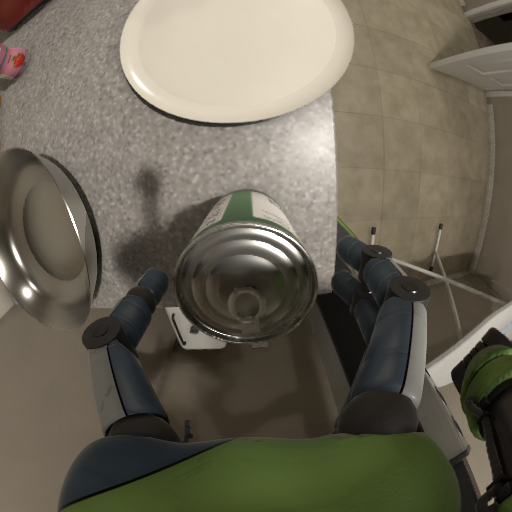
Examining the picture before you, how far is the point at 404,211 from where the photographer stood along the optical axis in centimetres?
112.9

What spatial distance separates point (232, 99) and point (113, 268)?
22.2 cm

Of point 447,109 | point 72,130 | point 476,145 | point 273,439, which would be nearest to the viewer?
point 273,439

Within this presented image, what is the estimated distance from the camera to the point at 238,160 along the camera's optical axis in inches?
7.11

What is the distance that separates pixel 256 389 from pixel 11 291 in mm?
946

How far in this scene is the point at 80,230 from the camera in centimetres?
14.6

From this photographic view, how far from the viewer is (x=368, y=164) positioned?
101.3 centimetres

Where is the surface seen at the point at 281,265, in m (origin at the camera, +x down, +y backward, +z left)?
(0.005, -0.106, -0.012)

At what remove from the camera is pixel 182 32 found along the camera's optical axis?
0.115 metres

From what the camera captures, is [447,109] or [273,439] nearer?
[273,439]

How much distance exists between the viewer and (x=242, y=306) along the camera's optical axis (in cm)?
11.6

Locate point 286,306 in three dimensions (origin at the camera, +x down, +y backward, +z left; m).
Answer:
(0.028, -0.117, -0.017)

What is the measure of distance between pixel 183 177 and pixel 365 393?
0.660ft

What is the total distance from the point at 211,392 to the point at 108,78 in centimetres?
107.6

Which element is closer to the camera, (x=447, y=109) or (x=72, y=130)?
(x=72, y=130)

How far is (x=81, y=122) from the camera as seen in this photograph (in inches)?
5.81

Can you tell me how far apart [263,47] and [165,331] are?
120.9cm

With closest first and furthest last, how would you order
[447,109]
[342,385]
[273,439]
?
1. [273,439]
2. [342,385]
3. [447,109]

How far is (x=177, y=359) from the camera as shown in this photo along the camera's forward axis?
3.388ft

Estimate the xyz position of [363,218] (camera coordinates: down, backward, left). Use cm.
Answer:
(-21.7, -114.8, -62.3)

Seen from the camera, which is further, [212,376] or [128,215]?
[212,376]

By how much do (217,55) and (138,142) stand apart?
0.355 ft

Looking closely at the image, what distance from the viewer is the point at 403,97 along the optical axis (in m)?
0.822
